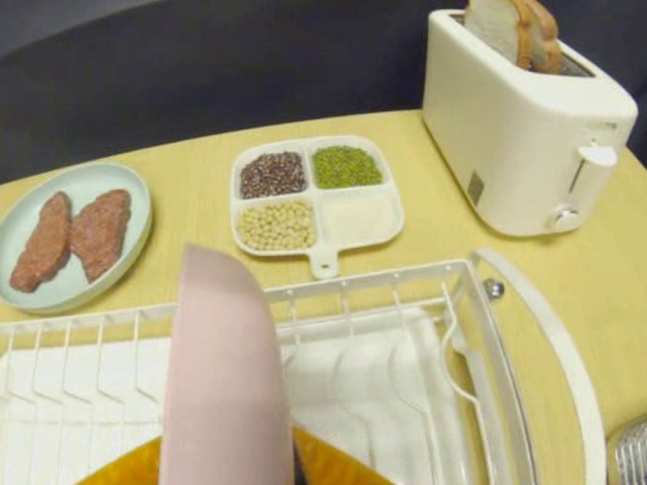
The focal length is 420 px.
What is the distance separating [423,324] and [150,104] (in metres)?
0.477

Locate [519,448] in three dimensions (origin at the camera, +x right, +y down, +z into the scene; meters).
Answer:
(0.124, 0.132, 0.201)

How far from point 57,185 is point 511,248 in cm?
52.4

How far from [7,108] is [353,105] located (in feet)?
1.670

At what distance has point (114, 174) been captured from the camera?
456 mm

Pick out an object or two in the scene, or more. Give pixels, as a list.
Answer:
- white wire dish rack (40, 380)
- light wooden table (641, 302)

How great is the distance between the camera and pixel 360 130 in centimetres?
51.3

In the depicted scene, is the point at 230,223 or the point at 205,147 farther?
the point at 205,147

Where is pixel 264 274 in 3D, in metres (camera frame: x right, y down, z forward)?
(-0.052, 0.033, 0.372)

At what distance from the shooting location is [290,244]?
382 mm

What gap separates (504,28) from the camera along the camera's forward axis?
0.300 meters

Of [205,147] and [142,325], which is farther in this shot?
[205,147]

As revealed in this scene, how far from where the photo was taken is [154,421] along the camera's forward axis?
0.890 feet

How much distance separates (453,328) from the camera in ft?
0.997

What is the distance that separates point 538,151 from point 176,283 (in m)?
0.337

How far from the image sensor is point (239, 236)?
0.391 meters

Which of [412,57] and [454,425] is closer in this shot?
[454,425]

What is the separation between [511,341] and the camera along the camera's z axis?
31.4 centimetres
